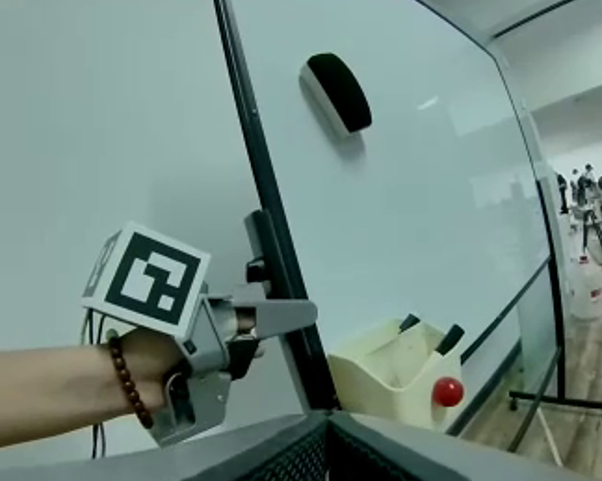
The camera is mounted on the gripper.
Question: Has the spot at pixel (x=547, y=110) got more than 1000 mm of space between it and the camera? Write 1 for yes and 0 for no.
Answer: 1

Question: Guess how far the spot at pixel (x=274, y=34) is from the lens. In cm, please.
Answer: 37.3 cm

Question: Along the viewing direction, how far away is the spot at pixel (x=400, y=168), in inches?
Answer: 18.0 in

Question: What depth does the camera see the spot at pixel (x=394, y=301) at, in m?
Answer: 0.401 m

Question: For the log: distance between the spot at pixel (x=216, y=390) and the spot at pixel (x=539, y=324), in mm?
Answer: 1778 mm

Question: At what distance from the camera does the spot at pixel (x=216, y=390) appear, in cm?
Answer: 21.2 cm

